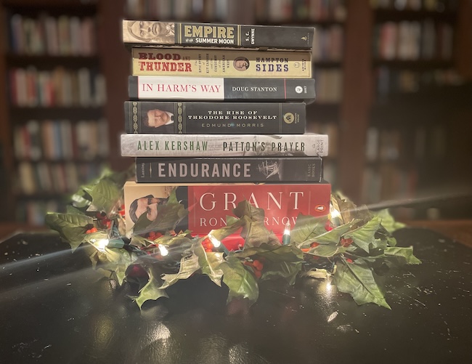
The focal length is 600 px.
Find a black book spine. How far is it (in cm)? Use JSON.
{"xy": [216, 35], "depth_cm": 68.3}
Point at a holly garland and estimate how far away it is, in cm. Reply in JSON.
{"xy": [243, 269], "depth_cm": 59.5}
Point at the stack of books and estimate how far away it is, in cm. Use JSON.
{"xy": [221, 123], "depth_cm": 69.3}
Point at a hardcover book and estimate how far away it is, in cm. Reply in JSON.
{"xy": [224, 144], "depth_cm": 68.8}
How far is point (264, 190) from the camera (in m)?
0.687
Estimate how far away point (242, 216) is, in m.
0.622
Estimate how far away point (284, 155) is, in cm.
70.1
